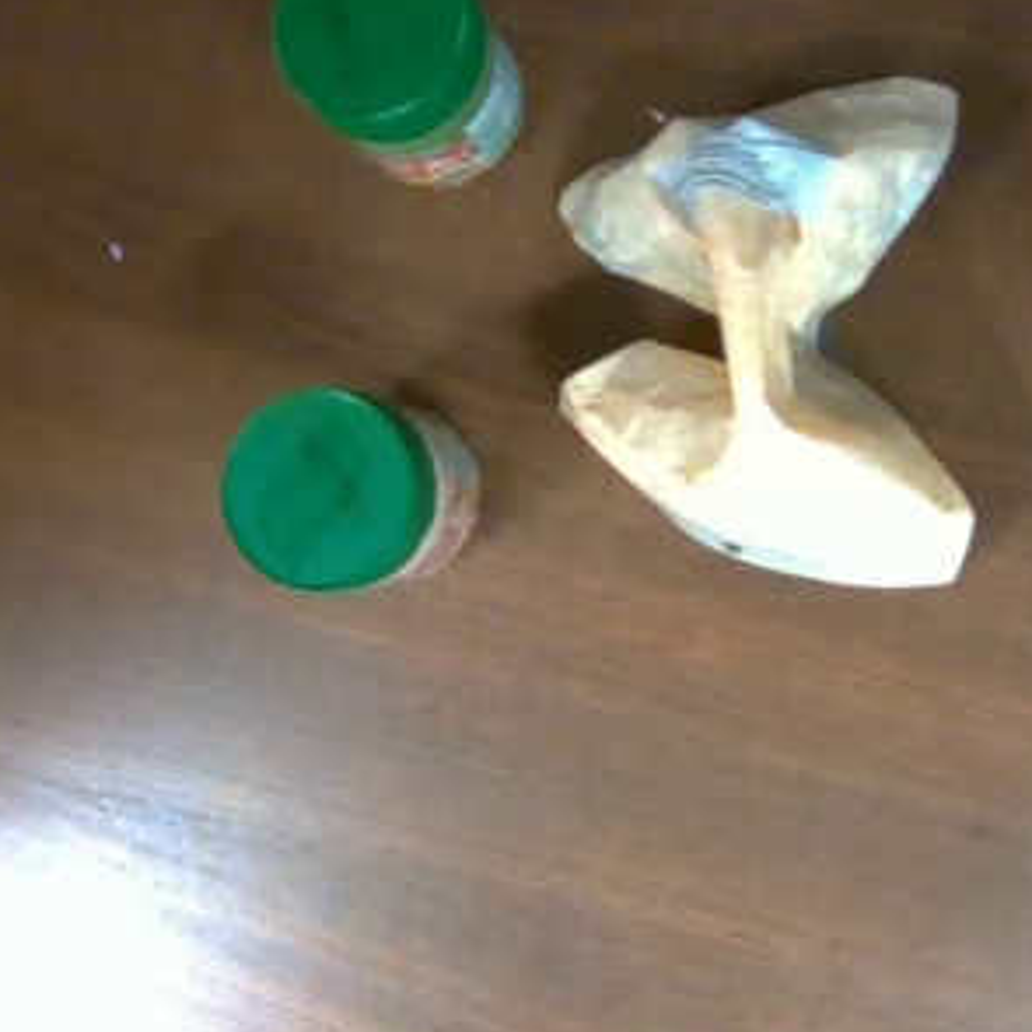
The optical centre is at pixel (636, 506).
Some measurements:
The camera defines the axes x right, y down, z forward. What's the position of the green lid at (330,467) relative to it in m? -0.096, -0.012, 0.360
